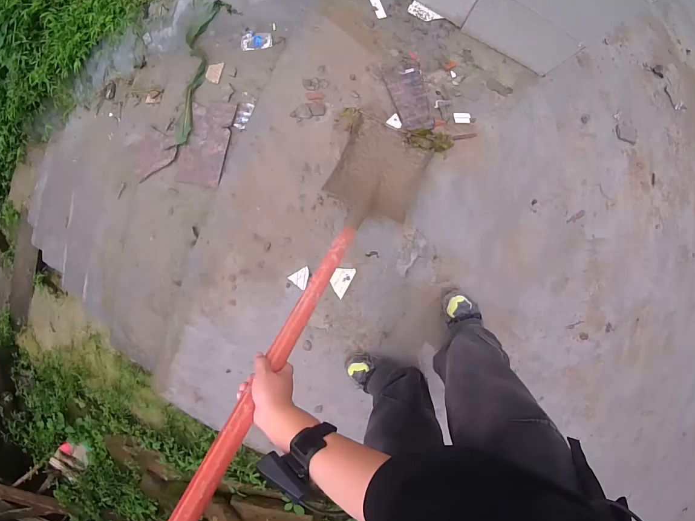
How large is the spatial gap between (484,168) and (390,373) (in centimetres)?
66.0

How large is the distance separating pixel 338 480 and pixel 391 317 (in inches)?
29.86

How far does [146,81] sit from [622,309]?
213.5 centimetres

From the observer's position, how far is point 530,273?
1.085 m

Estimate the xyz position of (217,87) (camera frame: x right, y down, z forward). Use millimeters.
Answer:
(-460, -624, 1171)

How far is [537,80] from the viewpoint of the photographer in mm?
1000

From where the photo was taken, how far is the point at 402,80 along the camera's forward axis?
102.1 centimetres

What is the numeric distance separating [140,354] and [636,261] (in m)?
1.964

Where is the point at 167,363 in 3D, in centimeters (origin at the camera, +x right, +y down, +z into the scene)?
(-63.5, 36.4, 116.8)

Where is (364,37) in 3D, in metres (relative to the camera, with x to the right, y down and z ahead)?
(0.060, -0.706, 1.021)

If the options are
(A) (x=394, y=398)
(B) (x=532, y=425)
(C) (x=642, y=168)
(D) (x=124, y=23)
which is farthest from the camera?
(D) (x=124, y=23)

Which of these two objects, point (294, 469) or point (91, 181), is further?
point (91, 181)

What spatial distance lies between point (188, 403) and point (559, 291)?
52.78 inches

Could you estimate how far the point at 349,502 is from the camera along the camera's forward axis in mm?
348

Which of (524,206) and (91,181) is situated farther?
(91,181)

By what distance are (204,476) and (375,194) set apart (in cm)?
83.6

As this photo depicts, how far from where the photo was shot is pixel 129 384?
2.297 metres

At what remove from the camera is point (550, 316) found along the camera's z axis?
1092 mm

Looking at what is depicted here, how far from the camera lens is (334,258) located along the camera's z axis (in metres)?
0.733

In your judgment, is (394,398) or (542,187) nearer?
(394,398)

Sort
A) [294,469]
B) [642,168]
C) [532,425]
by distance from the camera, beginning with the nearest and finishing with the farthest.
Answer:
1. [294,469]
2. [532,425]
3. [642,168]

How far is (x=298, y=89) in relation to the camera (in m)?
1.031

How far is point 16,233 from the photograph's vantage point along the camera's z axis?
2.377 m
